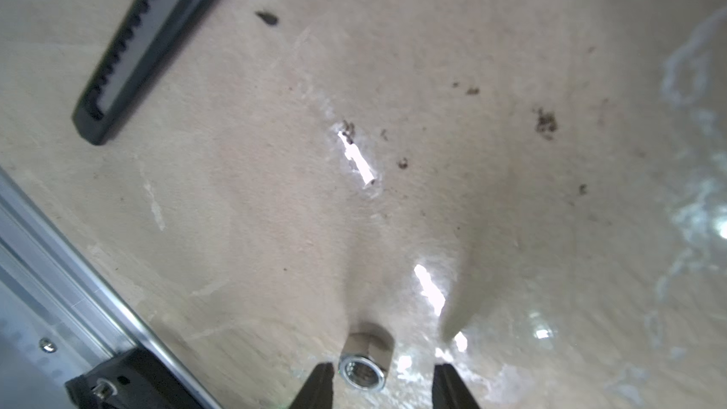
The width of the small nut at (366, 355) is 2 centimeters.
